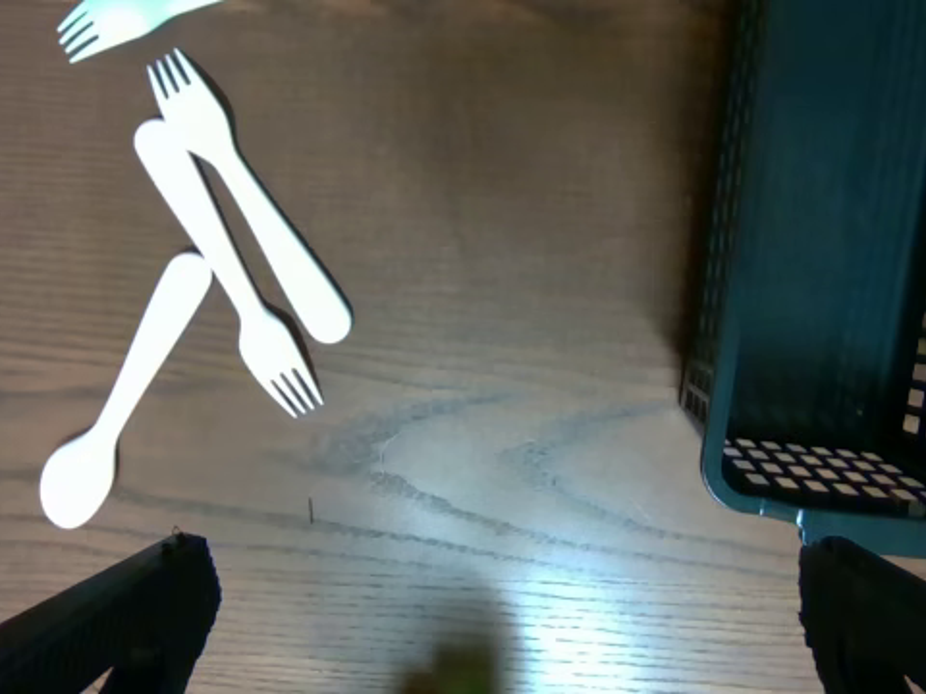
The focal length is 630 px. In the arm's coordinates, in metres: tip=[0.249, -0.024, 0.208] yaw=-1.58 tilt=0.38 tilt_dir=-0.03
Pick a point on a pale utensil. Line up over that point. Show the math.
Pale utensil: pixel (80, 469)
Where the gripper would land: (494, 381)
Offset right in the image ≈ -0.215 m
Offset up in the image ≈ -0.049 m
Image right, in the arm's axes = (cos(yaw), sin(yaw)) = (cos(-1.58), sin(-1.58)) = (-0.009, -1.000)
Image up, in the arm's axes = (-sin(yaw), cos(yaw)) = (1.000, -0.009)
Move = offset right × image right + offset up × image up = -0.215 × (-0.009, -1.000) + (-0.049) × (1.000, -0.009) = (-0.047, 0.215) m
Goal = tip + move = (0.249, -0.024) + (-0.047, 0.215) = (0.202, 0.191) m
Distance to move = √((-0.047)² + 0.215²) = 0.220 m
Lined up to begin with (within 0.02 m)? 0.220 ≥ 0.02, so no
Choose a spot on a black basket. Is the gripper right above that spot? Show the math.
Black basket: pixel (915, 162)
Where the gripper would land: (494, 381)
Offset right in the image ≈ 0.203 m
Offset up in the image ≈ 0.110 m
Image right, in the arm's axes = (cos(yaw), sin(yaw)) = (cos(-1.58), sin(-1.58)) = (-0.009, -1.000)
Image up, in the arm's axes = (-sin(yaw), cos(yaw)) = (1.000, -0.009)
Move = offset right × image right + offset up × image up = 0.203 × (-0.009, -1.000) + 0.110 × (1.000, -0.009) = (0.108, -0.204) m
Goal = tip + move = (0.249, -0.024) + (0.108, -0.204) = (0.357, -0.228) m
Distance to move = √(0.108² + (-0.204)²) = 0.231 m
Lined up (within 0.02 m)? 0.231 ≥ 0.02, so no
